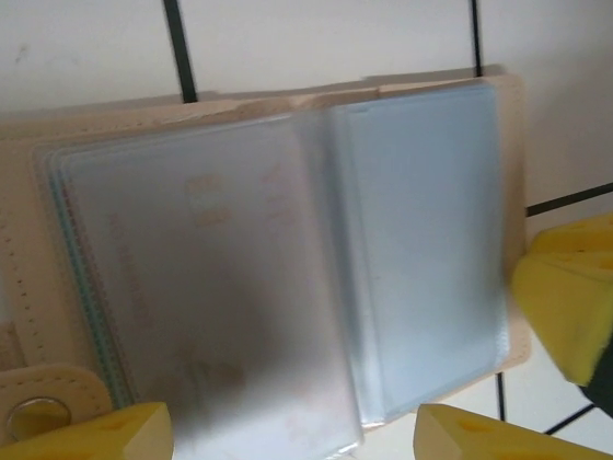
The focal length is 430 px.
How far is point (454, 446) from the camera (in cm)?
7.2
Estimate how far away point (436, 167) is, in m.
0.130
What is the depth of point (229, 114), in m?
0.106
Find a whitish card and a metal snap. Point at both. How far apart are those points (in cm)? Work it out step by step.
Whitish card: pixel (212, 296), depth ≈ 10.6 cm
Metal snap: pixel (35, 417), depth ≈ 8.6 cm
Offset across the image ≈ 3.9 cm
Depth offset = 10.6 - 8.6 = 2.0 cm
Straight-line distance = √(offset across the image² + depth offset²) = √(3.9² + 2.0²) = 4.4 cm
